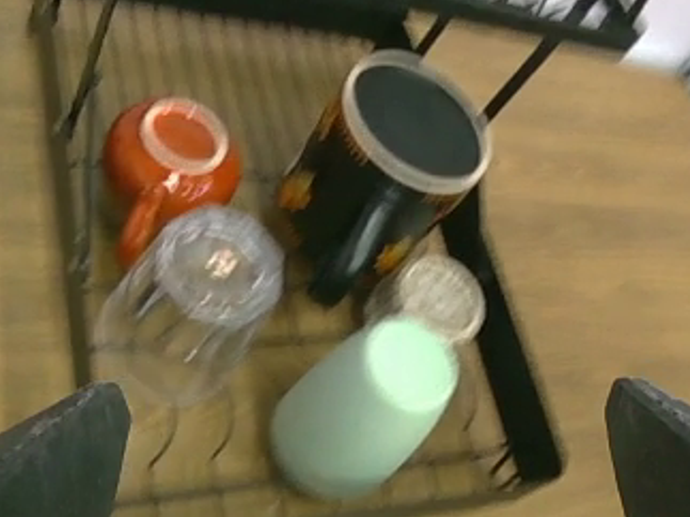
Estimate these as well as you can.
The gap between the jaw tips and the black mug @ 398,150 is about 35.1 centimetres.
